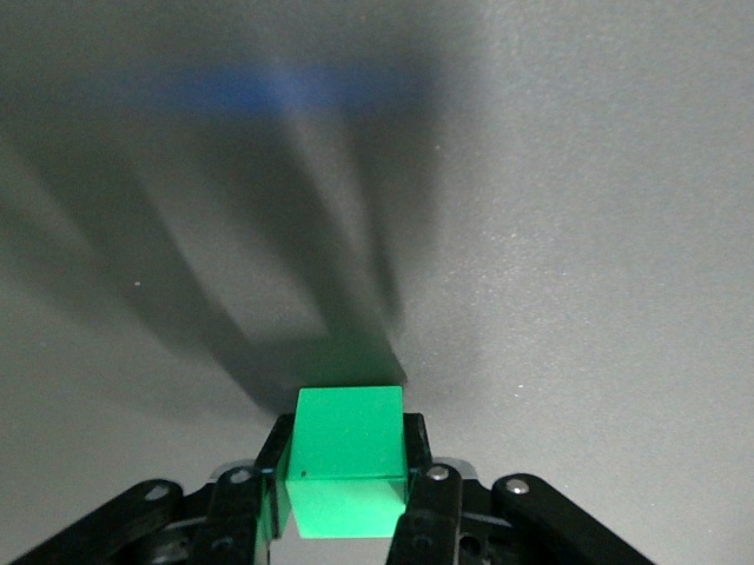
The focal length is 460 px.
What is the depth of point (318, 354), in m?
0.146
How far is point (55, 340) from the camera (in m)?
0.135
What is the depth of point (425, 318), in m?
0.139
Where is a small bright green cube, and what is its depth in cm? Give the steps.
Pixel: (346, 450)
Opposite edges: (345, 387), (345, 538)
Apparent size = 538 − 387 = 151 px
True size ≈ 4.6 cm
Depth = focal length × true size ÷ apparent size = 460 × 4.6 ÷ 151 = 14.0 cm
